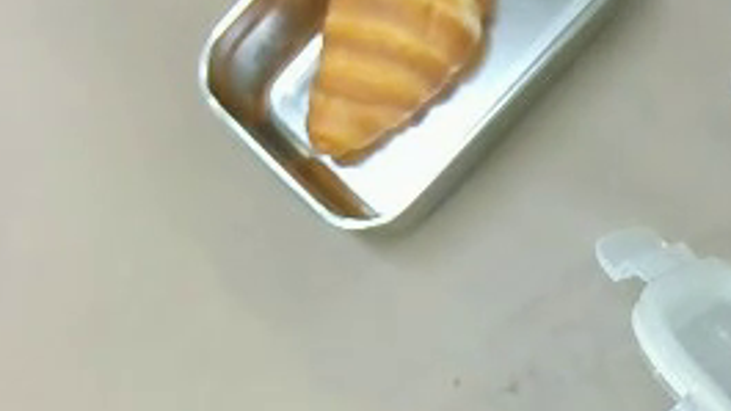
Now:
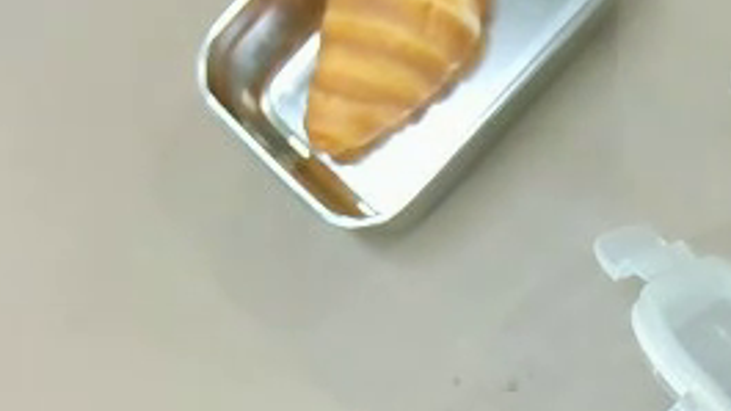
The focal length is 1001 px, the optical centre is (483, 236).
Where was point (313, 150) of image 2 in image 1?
[314, 152]
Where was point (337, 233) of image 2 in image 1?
[339, 234]
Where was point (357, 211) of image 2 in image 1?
[358, 212]
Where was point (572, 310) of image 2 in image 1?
[573, 311]
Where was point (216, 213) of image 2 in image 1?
[218, 214]
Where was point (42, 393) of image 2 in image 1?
[44, 393]
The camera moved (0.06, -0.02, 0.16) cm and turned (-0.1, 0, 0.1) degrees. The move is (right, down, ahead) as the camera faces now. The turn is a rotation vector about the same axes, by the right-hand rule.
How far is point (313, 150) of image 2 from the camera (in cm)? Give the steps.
In image 1: (314, 152)
Lens distortion: small
With the camera's turn undone = (314, 152) rotated by (0.1, 0, -0.1) degrees = (314, 151)
Disparity in x = 314 - 313 = 1 px, too small to triangulate
Depth by eye ~ 47.5 cm
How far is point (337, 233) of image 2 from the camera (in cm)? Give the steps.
In image 1: (339, 234)
Lens distortion: small
With the camera's turn undone = (339, 234) rotated by (0.1, 0, -0.1) degrees = (339, 233)
Disparity in x = 339 - 337 = 2 px, too small to triangulate
Depth by eye ~ 47.2 cm
